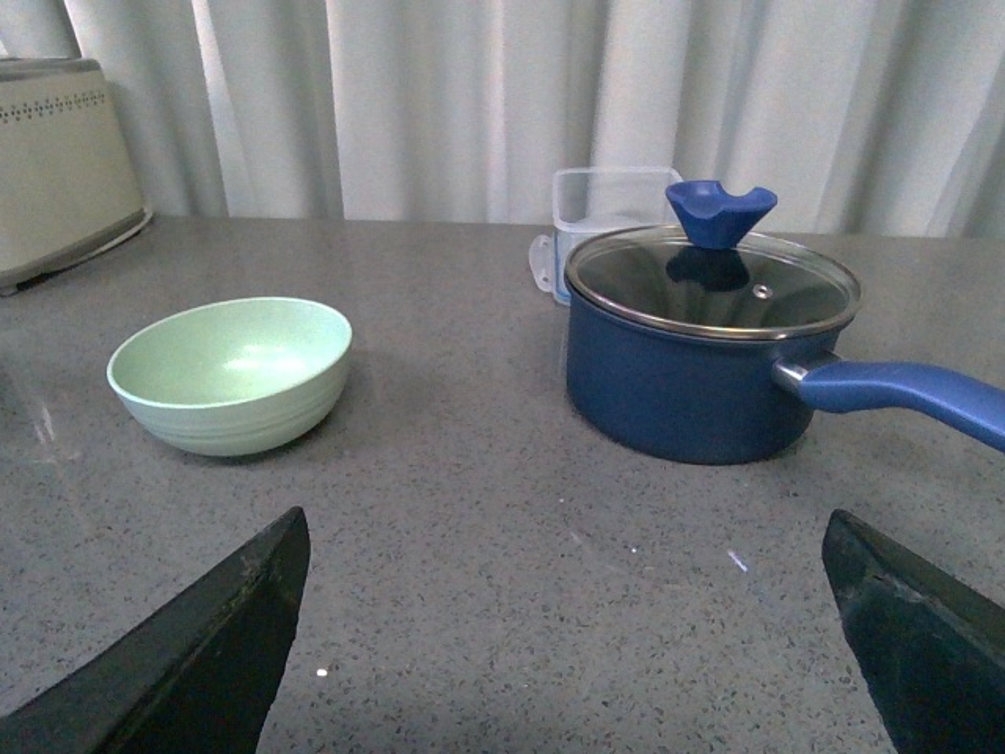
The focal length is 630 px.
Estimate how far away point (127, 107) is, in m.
0.730
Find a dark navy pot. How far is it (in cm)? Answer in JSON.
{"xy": [707, 352], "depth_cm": 31.6}
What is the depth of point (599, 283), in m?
0.361
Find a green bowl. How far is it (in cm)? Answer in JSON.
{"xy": [234, 374], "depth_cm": 42.4}
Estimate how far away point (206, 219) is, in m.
0.787
